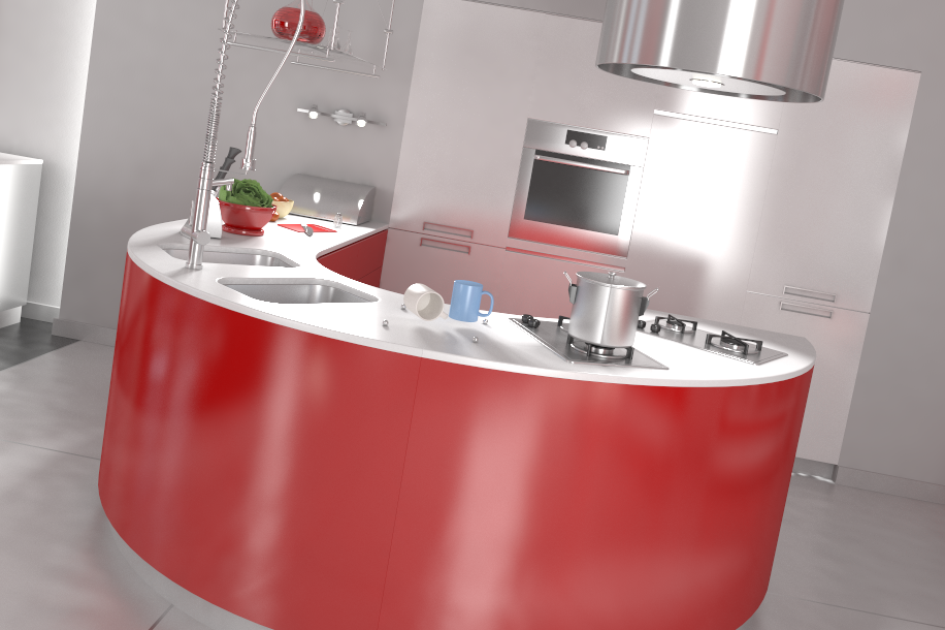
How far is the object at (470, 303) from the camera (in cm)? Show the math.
Opposite edges: (450, 301), (493, 301)
Actual size ≈ 11.7 cm
Size in the image = 493 − 450 = 43 px
Focal length ≈ 910 px
Depth = focal length × actual size ÷ size in the image = 910 × 11.7 ÷ 43 = 247.6 cm
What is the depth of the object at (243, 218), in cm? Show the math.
Opposite edges: (219, 205), (274, 212)
Actual size ≈ 21.4 cm
Size in the image = √((274 − 219)² + (212 − 205)²) = 55 px
Depth = focal length × actual size ÷ size in the image = 910 × 21.4 ÷ 55 = 354.1 cm
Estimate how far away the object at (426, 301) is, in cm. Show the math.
Opposite edges: (404, 292), (442, 311)
Actual size ≈ 11.2 cm
Size in the image = √((442 − 404)² + (311 − 292)²) = 42 px
Depth = focal length × actual size ÷ size in the image = 910 × 11.2 ÷ 42 = 242.7 cm
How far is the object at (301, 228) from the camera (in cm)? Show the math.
Opposite edges: (276, 225), (336, 231)
Actual size ≈ 25.6 cm
Size in the image = √((336 − 276)² + (231 − 225)²) = 60 px
Depth = focal length × actual size ÷ size in the image = 910 × 25.6 ÷ 60 = 388.3 cm
